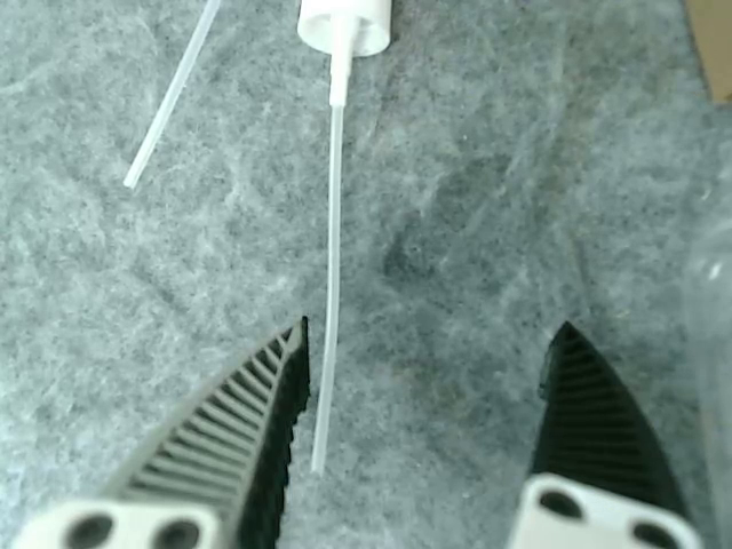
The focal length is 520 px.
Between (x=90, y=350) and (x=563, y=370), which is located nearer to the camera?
(x=563, y=370)

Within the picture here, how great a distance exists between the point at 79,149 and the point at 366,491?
0.121 m

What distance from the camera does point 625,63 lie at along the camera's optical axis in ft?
0.402

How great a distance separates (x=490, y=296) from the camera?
12.6cm

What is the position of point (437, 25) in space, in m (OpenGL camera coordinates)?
(0.018, 0.063, -0.130)

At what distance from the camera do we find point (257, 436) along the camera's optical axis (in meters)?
0.089

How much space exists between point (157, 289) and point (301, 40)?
0.077 meters

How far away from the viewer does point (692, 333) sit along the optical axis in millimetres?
120

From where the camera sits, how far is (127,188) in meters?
0.142

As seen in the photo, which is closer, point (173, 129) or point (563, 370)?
point (563, 370)

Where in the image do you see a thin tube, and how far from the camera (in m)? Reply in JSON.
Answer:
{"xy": [333, 252], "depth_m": 0.132}

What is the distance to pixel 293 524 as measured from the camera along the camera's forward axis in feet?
0.442

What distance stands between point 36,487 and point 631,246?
172 mm

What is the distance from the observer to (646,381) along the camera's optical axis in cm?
12.1

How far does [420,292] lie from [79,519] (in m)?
0.084

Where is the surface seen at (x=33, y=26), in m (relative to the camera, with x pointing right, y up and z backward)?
(-0.095, 0.072, -0.147)

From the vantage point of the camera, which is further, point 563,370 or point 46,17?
point 46,17

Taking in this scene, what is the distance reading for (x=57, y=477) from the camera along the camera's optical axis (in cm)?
14.5
